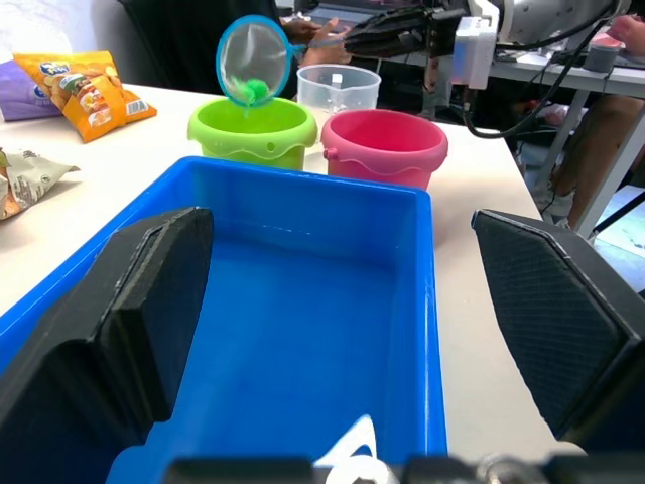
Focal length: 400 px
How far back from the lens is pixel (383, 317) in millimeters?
270 millimeters.

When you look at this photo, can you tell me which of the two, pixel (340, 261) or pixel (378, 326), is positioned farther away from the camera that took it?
Pixel (340, 261).

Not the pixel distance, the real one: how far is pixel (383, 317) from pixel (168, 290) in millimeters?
219 millimeters.

